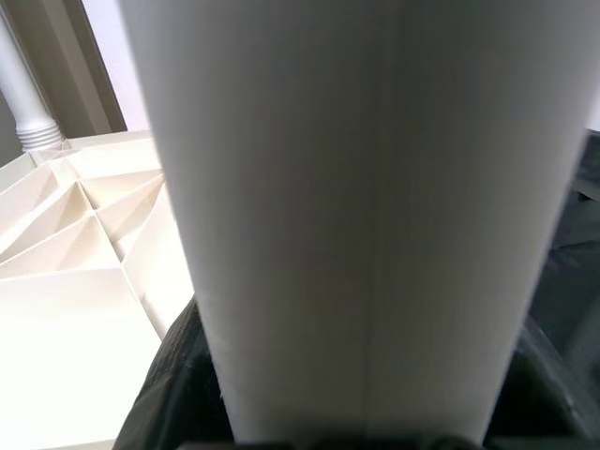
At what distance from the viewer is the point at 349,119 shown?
0.043 meters

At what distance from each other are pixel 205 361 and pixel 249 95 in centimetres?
4.4

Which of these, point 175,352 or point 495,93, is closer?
point 495,93

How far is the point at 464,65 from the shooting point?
0.041 metres

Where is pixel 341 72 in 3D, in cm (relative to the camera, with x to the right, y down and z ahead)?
(0.5, -1.6, 4.1)

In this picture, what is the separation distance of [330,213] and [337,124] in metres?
0.011

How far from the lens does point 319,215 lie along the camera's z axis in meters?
0.049

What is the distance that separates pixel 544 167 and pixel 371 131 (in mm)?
24

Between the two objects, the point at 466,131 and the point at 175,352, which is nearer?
the point at 466,131

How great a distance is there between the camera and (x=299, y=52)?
4.2 cm

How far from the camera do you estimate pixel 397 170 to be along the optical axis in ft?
0.149

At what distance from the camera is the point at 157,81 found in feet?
0.163

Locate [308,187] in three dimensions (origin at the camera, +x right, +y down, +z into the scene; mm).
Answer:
(1, -4, 47)

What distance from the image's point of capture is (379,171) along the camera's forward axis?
0.046m

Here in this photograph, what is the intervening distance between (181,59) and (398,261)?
37 mm

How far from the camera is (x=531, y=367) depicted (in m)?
0.064

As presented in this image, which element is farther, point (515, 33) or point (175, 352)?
point (175, 352)

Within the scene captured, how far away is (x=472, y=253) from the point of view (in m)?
0.051

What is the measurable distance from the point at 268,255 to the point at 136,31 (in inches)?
1.31

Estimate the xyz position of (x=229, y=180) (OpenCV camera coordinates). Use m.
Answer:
(-0.009, -0.005, 0.051)
